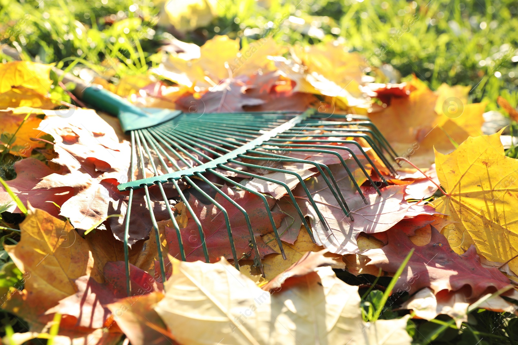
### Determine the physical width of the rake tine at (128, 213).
About 3 millimetres.

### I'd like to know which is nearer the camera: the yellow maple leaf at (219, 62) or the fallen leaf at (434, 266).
It's the fallen leaf.

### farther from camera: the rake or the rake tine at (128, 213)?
The rake is deeper.

